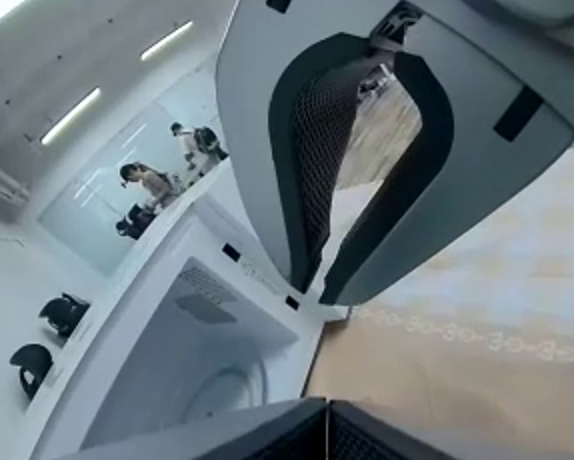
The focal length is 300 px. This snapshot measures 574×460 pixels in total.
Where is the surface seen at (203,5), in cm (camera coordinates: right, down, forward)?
(-156.2, -397.5, 471.7)

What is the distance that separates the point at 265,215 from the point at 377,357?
0.269m

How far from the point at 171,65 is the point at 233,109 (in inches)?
237.61

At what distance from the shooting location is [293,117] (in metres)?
0.100

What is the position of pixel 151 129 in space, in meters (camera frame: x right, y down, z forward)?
(-2.266, -1.684, 4.810)

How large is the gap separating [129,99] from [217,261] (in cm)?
564.7

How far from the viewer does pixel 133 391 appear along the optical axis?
0.434m

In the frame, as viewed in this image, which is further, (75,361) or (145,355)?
(145,355)

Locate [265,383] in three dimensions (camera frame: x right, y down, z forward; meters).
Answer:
(-0.030, 0.186, 0.342)

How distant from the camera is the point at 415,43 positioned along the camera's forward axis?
0.235 ft

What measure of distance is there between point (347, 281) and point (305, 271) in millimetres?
17

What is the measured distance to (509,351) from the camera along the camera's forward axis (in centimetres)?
20.8

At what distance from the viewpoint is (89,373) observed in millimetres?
203

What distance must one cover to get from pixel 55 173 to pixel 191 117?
2365 mm

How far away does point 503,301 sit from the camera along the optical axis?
242 millimetres

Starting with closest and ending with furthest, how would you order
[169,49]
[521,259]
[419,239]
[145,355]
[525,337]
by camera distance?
[419,239], [525,337], [521,259], [145,355], [169,49]

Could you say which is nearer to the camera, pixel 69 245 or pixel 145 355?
pixel 145 355

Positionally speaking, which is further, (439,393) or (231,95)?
(439,393)

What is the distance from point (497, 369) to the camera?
0.207m

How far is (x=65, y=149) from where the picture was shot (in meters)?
4.274

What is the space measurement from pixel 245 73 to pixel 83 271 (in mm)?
5266

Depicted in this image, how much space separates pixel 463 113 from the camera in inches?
2.93

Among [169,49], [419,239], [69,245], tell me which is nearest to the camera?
[419,239]
